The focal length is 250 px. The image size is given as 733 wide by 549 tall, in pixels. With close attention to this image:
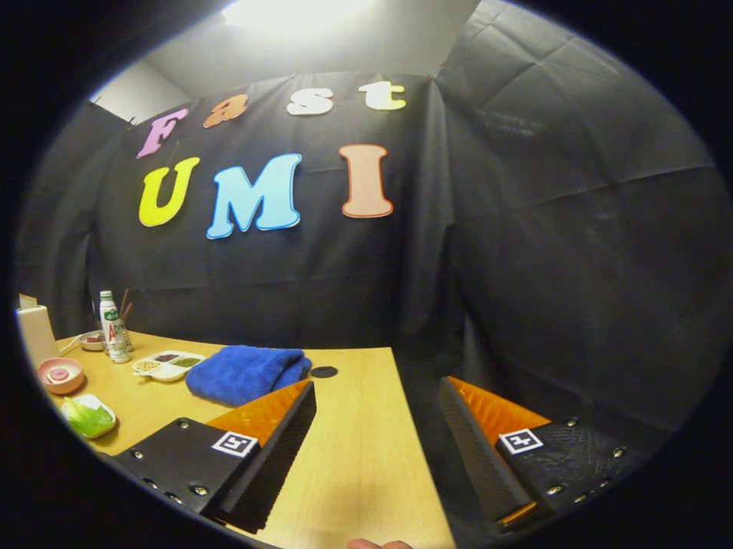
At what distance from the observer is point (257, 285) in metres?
0.72

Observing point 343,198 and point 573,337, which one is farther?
point 343,198

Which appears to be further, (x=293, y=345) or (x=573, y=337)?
(x=293, y=345)

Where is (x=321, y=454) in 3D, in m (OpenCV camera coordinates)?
(-0.048, 0.201, 0.181)

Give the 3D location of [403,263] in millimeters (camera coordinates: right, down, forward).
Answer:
(112, -39, 756)

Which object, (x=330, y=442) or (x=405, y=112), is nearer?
(x=330, y=442)

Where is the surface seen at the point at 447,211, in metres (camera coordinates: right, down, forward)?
(0.237, -0.216, 0.691)

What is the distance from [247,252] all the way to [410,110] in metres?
0.76

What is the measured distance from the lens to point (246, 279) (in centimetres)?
72.1

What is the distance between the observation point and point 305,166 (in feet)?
2.40

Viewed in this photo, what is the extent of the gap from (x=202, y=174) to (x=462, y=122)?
0.92 meters

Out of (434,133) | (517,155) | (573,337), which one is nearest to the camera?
(573,337)

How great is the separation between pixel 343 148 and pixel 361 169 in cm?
11.8

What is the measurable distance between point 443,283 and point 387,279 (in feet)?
0.57

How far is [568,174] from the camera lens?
451mm

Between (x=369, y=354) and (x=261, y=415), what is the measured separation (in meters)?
0.41

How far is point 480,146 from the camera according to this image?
22.72 inches

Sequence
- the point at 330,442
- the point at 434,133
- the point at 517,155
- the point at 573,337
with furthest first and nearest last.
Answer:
the point at 434,133, the point at 517,155, the point at 573,337, the point at 330,442

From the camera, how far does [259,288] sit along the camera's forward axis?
721 mm

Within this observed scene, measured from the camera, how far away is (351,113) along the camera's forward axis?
73.6 centimetres

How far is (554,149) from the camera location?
1.473 feet

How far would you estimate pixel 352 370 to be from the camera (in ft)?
1.34

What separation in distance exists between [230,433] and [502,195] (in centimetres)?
74.3
